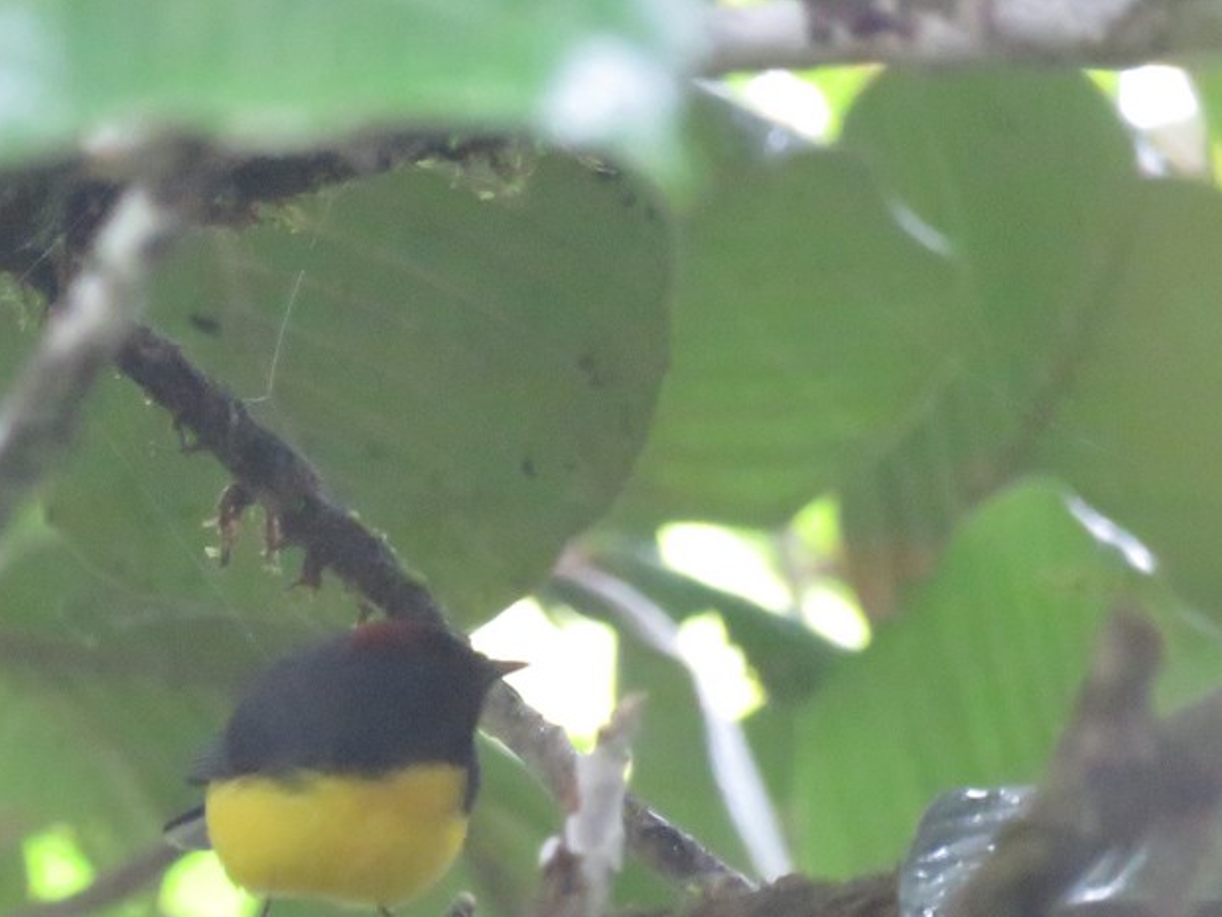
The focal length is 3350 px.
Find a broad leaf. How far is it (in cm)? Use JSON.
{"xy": [791, 332], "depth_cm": 66.5}
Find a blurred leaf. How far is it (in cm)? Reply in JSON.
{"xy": [363, 381], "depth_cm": 59.6}
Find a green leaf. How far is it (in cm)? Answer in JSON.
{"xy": [1132, 355], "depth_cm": 67.0}
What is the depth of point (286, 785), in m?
0.57
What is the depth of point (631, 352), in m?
0.58
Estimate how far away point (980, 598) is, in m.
0.63
